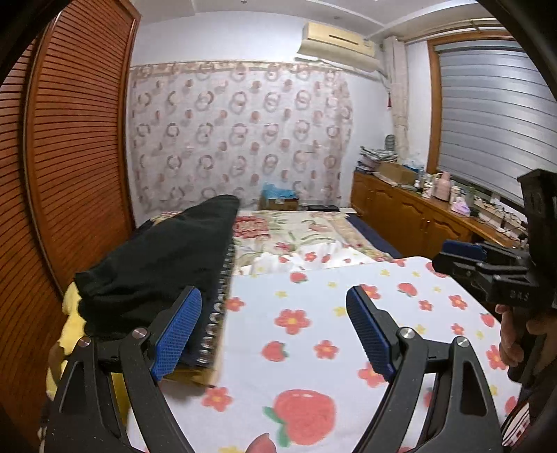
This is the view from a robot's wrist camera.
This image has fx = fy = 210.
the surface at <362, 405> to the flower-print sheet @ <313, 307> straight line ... 17.9 centimeters
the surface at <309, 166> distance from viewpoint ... 193.9 centimeters
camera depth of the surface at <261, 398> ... 18.7 centimeters
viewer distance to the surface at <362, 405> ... 17.4 centimeters
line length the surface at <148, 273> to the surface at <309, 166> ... 193.9 centimeters
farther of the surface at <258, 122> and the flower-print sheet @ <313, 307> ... the surface at <258, 122>
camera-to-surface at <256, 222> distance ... 125.7 centimeters
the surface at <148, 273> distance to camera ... 19.1 centimeters
